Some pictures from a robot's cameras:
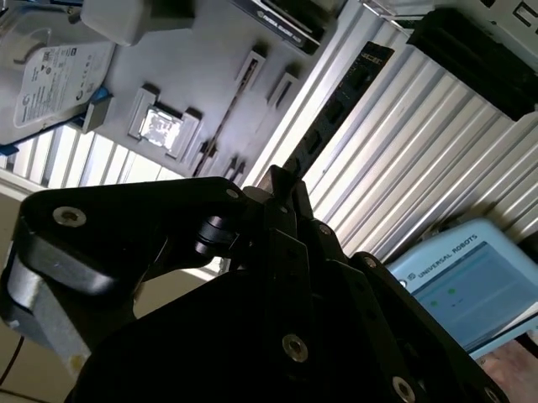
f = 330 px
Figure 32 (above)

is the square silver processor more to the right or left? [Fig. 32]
left
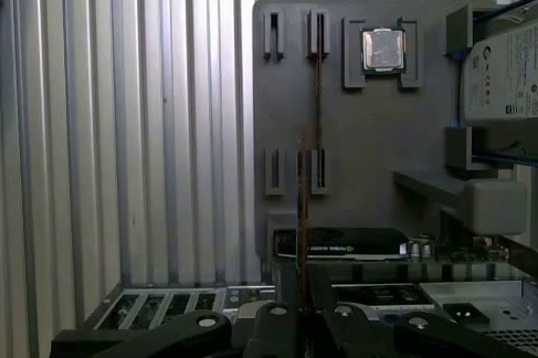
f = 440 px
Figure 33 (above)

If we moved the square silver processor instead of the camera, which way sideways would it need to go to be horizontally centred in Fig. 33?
left
